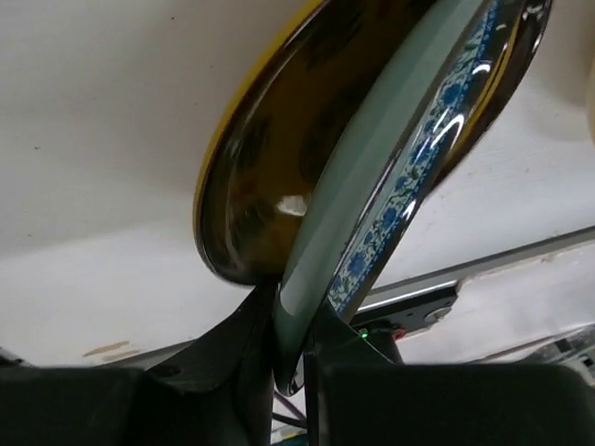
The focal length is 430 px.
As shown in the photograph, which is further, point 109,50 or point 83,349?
point 83,349

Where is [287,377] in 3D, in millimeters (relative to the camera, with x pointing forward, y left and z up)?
(121, 3, -44)

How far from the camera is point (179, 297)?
0.855ft

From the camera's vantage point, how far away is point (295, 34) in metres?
0.11

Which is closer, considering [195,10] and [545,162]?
[195,10]

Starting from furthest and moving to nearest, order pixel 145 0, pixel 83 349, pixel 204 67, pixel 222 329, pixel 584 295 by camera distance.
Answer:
pixel 584 295 > pixel 83 349 > pixel 204 67 > pixel 145 0 > pixel 222 329

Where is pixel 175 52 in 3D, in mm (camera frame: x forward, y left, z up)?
(135, 38, 53)

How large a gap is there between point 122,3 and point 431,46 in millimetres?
84

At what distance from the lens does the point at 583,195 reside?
1.038ft

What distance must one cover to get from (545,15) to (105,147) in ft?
0.51

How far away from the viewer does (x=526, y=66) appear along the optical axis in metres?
0.16

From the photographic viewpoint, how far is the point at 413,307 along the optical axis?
0.41 meters

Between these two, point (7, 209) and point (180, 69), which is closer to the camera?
point (180, 69)

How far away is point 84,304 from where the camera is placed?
23.6 centimetres

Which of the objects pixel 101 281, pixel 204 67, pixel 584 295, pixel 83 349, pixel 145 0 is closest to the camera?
pixel 145 0

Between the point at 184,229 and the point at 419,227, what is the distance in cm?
15.1

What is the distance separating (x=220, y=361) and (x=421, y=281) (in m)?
0.31

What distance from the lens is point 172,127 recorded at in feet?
0.52

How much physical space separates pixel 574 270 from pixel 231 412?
1.685 feet

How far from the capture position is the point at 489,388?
3.2 cm

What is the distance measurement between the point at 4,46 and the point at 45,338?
0.629 ft

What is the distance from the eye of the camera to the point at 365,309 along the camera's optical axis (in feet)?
1.23

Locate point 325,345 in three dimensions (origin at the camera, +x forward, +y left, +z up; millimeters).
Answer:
(86, -6, -25)
